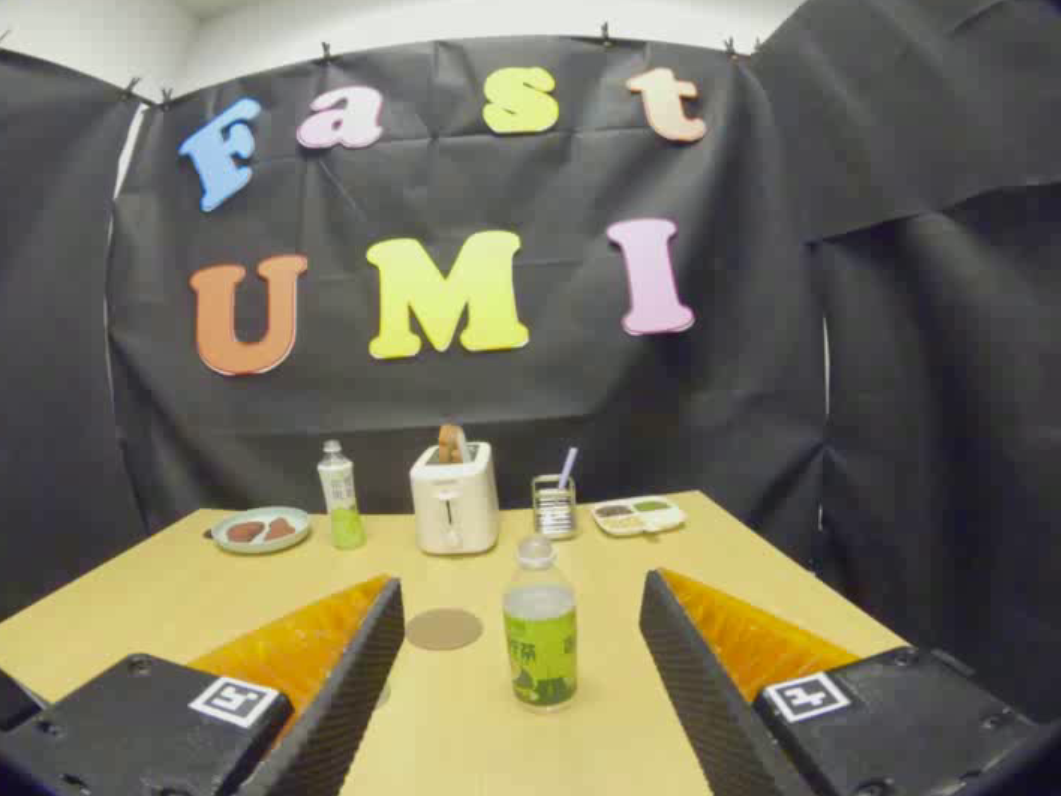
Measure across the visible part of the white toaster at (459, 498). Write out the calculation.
Physical size ≈ 13.1 cm
Edges: (414, 505), (496, 494)
Apparent size = √((496 − 414)² + (505 − 494)²) = 83 px
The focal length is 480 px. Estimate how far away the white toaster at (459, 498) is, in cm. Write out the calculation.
Depth = focal length × physical size / apparent size = 480 × 13.1 / 83 = 75.8 cm
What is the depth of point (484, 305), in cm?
101.5
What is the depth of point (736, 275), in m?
1.020
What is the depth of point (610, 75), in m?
1.029
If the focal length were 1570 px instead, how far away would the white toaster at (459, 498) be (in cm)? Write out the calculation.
Depth = focal length × physical size / apparent size = 1570 × 13.1 / 83 = 247.8 cm
